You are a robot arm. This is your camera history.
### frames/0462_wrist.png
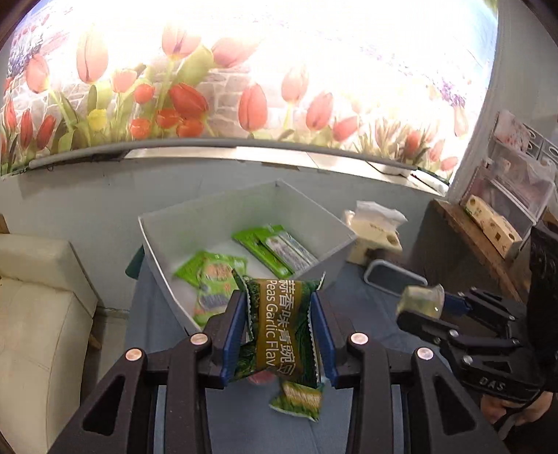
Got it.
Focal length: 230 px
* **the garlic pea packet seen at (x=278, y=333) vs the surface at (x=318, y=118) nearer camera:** the garlic pea packet seen at (x=278, y=333)
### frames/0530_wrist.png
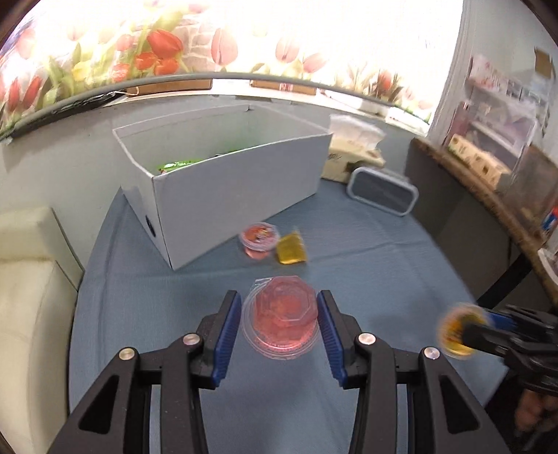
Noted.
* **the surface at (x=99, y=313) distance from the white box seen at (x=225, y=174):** 20 centimetres
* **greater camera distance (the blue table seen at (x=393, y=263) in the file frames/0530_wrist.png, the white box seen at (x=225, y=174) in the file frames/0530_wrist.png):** the blue table
